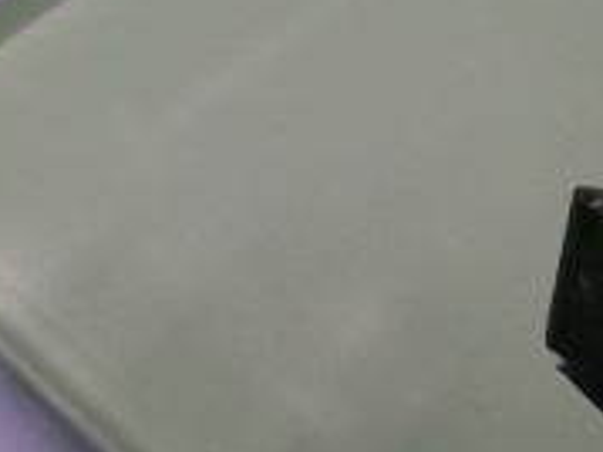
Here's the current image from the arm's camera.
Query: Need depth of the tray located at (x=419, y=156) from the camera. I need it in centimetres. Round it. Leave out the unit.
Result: 20
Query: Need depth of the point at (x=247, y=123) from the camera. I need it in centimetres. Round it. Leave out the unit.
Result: 21
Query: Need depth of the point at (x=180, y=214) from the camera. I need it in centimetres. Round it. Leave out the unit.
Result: 19
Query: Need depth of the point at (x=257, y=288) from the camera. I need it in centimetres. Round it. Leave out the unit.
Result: 18
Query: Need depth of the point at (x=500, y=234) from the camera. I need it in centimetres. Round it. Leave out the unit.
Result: 19
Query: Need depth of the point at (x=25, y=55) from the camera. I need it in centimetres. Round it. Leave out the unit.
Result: 22
